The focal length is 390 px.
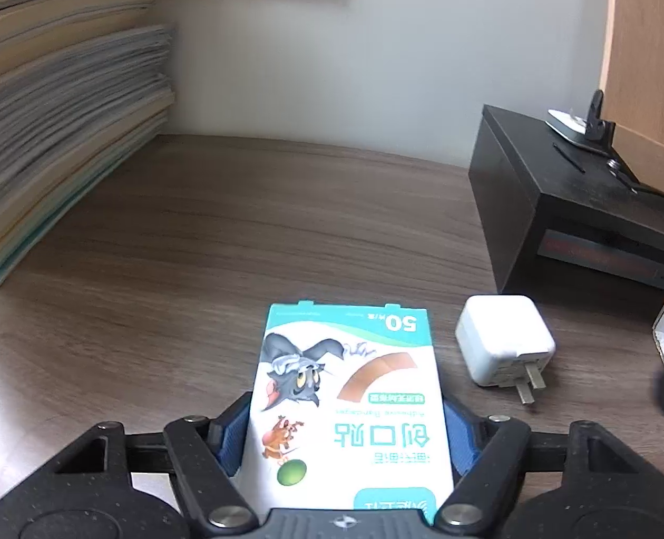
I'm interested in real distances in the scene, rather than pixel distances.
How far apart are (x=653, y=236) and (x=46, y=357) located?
0.362 m

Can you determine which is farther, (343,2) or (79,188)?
(343,2)

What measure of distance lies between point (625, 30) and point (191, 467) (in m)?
0.341

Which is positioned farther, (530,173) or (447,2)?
(447,2)

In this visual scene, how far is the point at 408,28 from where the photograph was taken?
1.074 ft

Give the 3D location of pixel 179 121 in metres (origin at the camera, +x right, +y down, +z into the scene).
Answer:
(-0.181, -0.180, 0.424)

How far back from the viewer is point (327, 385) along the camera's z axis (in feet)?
0.437

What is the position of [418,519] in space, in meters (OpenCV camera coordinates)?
(0.015, 0.042, 0.056)

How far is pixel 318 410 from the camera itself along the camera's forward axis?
0.412 ft

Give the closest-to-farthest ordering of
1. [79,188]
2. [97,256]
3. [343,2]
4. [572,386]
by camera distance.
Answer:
[572,386], [97,256], [79,188], [343,2]

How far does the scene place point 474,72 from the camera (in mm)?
340

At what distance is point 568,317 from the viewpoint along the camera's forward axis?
223mm

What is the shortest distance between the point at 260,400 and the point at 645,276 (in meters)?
0.310

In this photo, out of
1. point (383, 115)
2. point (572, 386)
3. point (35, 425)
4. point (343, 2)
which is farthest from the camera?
point (383, 115)

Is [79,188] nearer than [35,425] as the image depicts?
No

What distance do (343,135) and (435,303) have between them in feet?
0.830

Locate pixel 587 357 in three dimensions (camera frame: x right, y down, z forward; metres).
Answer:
(0.154, 0.050, 0.196)

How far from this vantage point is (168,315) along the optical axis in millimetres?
202

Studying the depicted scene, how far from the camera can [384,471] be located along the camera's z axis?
10.8 centimetres

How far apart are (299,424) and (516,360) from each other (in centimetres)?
10.5

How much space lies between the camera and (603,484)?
55mm

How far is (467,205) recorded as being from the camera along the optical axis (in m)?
0.324

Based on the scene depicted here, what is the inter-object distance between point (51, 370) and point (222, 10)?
37.2cm
